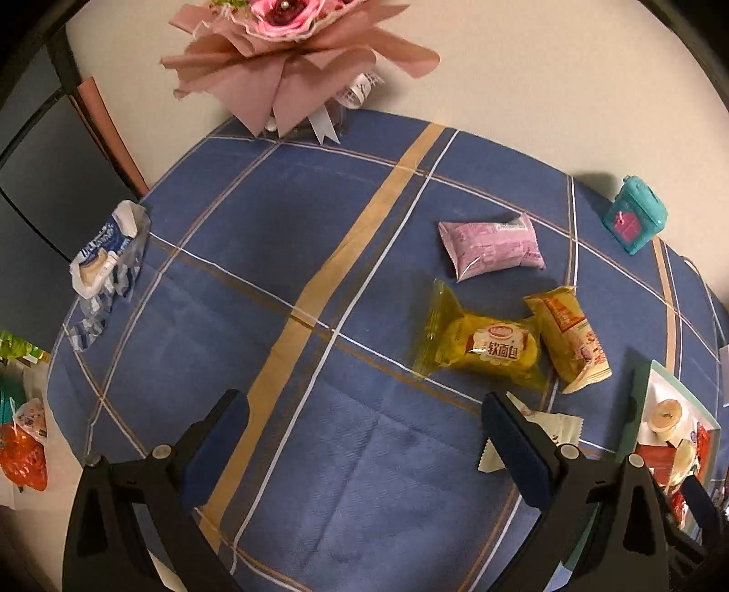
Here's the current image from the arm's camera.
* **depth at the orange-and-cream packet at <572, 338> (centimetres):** 18.6
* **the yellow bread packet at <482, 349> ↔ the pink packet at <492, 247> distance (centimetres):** 10.4
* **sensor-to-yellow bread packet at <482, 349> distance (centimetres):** 17.8
